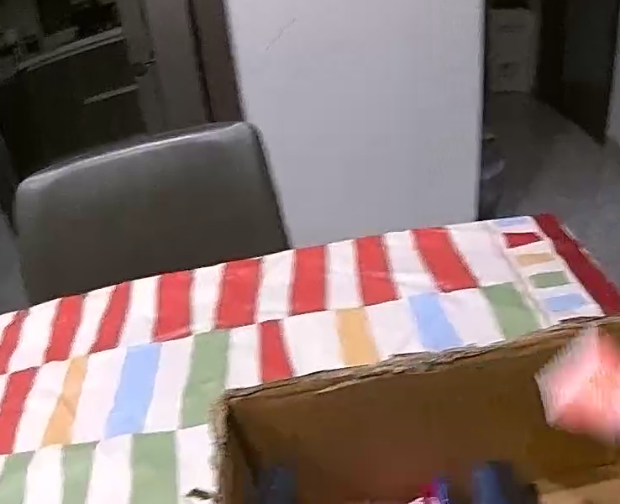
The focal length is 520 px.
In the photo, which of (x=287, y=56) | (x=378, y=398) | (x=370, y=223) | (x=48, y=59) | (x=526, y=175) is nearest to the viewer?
(x=378, y=398)

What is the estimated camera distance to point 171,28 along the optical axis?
1.218m

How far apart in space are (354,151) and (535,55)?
2394 mm

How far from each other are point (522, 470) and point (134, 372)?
12.99 inches

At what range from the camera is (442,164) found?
1.328 m

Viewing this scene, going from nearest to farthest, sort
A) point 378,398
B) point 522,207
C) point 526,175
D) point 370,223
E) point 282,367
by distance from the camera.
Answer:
point 378,398, point 282,367, point 370,223, point 522,207, point 526,175

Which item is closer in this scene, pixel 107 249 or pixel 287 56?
pixel 107 249

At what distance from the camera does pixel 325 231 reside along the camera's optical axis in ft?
4.654

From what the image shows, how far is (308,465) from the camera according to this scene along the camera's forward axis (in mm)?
228

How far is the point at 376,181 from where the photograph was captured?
4.403 feet

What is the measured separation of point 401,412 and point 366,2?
108.7 cm

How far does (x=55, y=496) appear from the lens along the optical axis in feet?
1.094

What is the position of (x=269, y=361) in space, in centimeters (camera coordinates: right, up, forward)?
(-3.4, -8.9, 42.0)

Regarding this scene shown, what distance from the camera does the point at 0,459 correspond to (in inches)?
14.58

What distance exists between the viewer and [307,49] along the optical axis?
1.141 m

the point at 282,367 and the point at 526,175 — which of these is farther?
the point at 526,175

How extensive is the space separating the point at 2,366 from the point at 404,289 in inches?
16.73

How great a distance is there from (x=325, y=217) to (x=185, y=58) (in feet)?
1.870

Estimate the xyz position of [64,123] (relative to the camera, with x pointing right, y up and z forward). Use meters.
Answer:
(-1.598, 0.876, 3.025)

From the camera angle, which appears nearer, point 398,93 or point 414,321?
point 414,321

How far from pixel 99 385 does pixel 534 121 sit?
285.8cm

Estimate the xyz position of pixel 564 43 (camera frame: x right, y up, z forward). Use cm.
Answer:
(145.3, 132.8, 267.5)

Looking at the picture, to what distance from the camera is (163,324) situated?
48.0 cm
